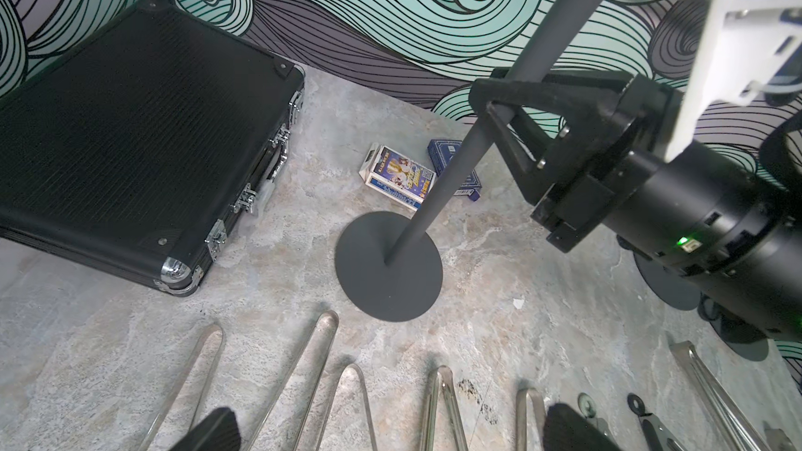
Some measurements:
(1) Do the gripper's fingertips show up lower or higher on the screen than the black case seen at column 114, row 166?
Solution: Lower.
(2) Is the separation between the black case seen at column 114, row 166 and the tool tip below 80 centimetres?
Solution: Yes.
